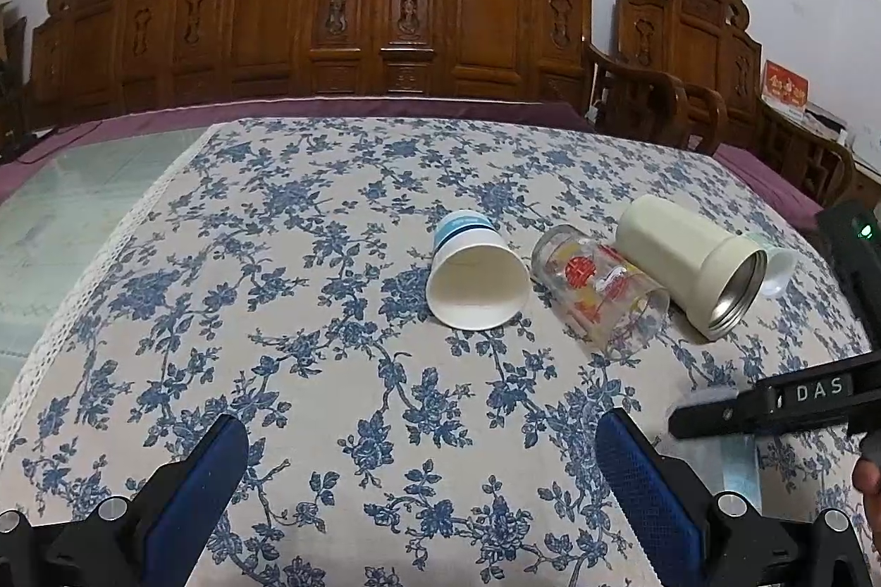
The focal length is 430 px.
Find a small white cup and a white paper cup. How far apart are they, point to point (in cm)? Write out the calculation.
Small white cup: pixel (781, 258), depth ≈ 35.4 cm
White paper cup: pixel (476, 283), depth ≈ 29.9 cm
Offset across the image ≈ 35.8 cm
Depth offset = 35.4 - 29.9 = 5.5 cm
Straight-line distance = √(offset across the image² + depth offset²) = √(35.8² + 5.5²) = 36.2 cm
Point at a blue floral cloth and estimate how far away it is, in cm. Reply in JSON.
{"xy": [425, 554], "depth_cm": 18.7}
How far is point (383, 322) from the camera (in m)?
0.315
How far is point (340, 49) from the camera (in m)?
1.165
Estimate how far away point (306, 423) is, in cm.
24.3
